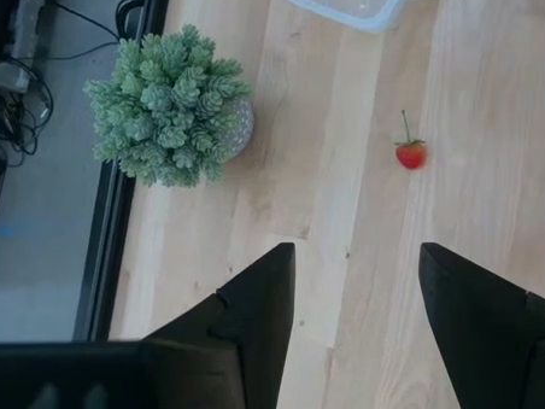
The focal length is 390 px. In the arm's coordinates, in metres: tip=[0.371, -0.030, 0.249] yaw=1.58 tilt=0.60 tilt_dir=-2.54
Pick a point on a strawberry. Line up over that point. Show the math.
Strawberry: pixel (411, 149)
Spot straight below the gripper: (440, 254)
Gap right in the image: about -0.020 m
Gap up in the image: about 0.095 m
Image right, in the arm's axes = (cos(yaw), sin(yaw)) = (cos(1.58), sin(1.58)) = (-0.009, 1.000)
Image up, in the arm's axes = (-sin(yaw), cos(yaw)) = (-1.000, -0.009)
Move = gap right * image right + gap up * image up = -0.020 * (-0.009, 1.000) + 0.095 * (-1.000, -0.009) = (-0.095, -0.021) m
Target = tip + move = (0.371, -0.030) + (-0.095, -0.021) = (0.276, -0.051) m
Distance to move = sqrt((-0.095)^2 + (-0.021)^2) = 0.097 m
Lined up already (within 0.02 m)? 0.097 >= 0.02, so no
